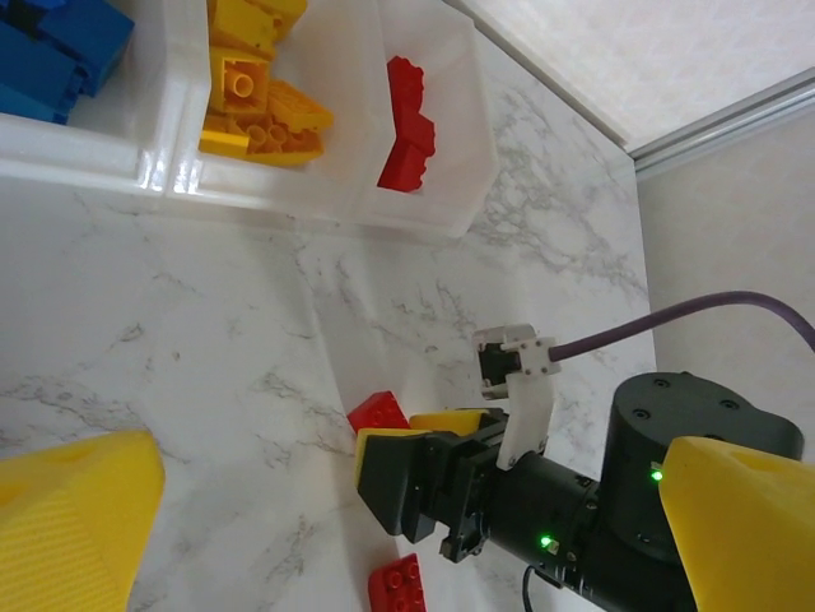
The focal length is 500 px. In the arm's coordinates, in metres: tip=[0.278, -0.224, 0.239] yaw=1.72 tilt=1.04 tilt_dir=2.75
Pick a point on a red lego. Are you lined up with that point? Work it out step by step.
Red lego: pixel (395, 585)
Where the gripper would land if lowered straight down: (122, 457)
Error right in the image: about 0.166 m
Error up in the image: about -0.075 m
Image right, in the arm's axes = (cos(yaw), sin(yaw)) = (cos(1.72), sin(1.72)) = (-0.149, 0.989)
Image up, in the arm's axes = (-sin(yaw), cos(yaw)) = (-0.989, -0.149)
Move = error right * image right + error up * image up = 0.166 * (-0.149, 0.989) + (-0.075) * (-0.989, -0.149) = (0.049, 0.175) m
Goal = tip + move = (0.278, -0.224) + (0.049, 0.175) = (0.327, -0.049) m
Distance to move = sqrt(0.049^2 + 0.175^2) = 0.182 m
Lined up (within 0.02 m)? 0.182 >= 0.02, so no
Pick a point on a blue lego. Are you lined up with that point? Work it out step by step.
Blue lego: pixel (89, 31)
Where the gripper would land if lowered straight down: (122, 457)
Error right in the image: about -0.062 m
Error up in the image: about 0.215 m
Image right, in the arm's axes = (cos(yaw), sin(yaw)) = (cos(1.72), sin(1.72)) = (-0.149, 0.989)
Image up, in the arm's axes = (-sin(yaw), cos(yaw)) = (-0.989, -0.149)
Move = error right * image right + error up * image up = -0.062 * (-0.149, 0.989) + 0.215 * (-0.989, -0.149) = (-0.203, -0.093) m
Goal = tip + move = (0.278, -0.224) + (-0.203, -0.093) = (0.075, -0.317) m
Distance to move = sqrt((-0.203)^2 + (-0.093)^2) = 0.223 m
Lined up (within 0.02 m)? 0.223 >= 0.02, so no
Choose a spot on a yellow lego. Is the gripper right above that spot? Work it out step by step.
Yellow lego: pixel (293, 109)
Where the gripper would land if lowered straight down: (122, 457)
Error right in the image: about 0.052 m
Error up in the image: about 0.219 m
Image right, in the arm's axes = (cos(yaw), sin(yaw)) = (cos(1.72), sin(1.72)) = (-0.149, 0.989)
Image up, in the arm's axes = (-sin(yaw), cos(yaw)) = (-0.989, -0.149)
Move = error right * image right + error up * image up = 0.052 * (-0.149, 0.989) + 0.219 * (-0.989, -0.149) = (-0.224, 0.019) m
Goal = tip + move = (0.278, -0.224) + (-0.224, 0.019) = (0.054, -0.205) m
Distance to move = sqrt((-0.224)^2 + 0.019^2) = 0.225 m
Lined up (within 0.02 m)? 0.225 >= 0.02, so no
